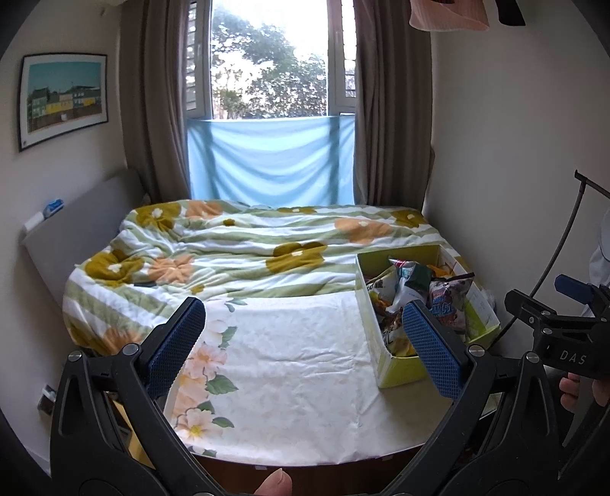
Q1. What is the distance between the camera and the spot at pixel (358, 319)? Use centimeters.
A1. 56.6 cm

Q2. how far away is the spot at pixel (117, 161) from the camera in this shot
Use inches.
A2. 46.5 in

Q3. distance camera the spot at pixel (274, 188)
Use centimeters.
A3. 167.2 cm

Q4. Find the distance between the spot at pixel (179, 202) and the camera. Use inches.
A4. 55.1 in

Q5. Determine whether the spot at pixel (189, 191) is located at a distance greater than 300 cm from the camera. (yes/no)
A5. no

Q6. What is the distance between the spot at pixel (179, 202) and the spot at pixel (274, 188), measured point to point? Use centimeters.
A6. 68.2 cm

